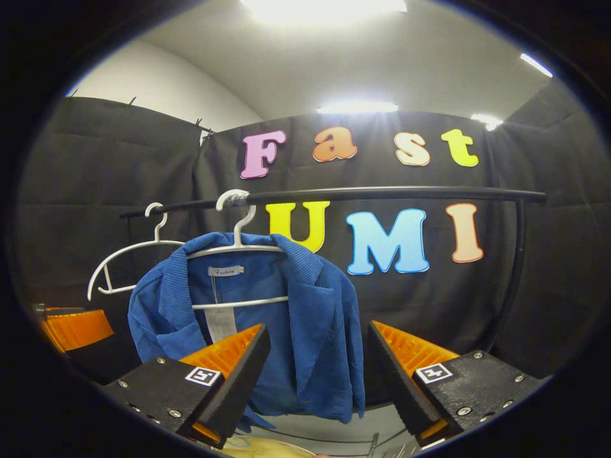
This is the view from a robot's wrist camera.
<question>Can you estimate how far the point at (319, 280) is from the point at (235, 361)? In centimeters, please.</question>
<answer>24.4 centimetres</answer>
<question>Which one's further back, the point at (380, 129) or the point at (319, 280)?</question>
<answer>the point at (380, 129)</answer>
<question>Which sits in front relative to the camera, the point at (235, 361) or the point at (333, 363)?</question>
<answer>the point at (235, 361)</answer>
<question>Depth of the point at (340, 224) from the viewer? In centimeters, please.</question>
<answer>93.3 centimetres</answer>
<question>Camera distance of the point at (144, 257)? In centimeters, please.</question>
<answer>86.5 centimetres</answer>
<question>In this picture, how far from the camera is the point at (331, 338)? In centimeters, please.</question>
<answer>32.4 centimetres</answer>
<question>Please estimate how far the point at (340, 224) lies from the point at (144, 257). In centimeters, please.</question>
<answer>108.1 centimetres</answer>
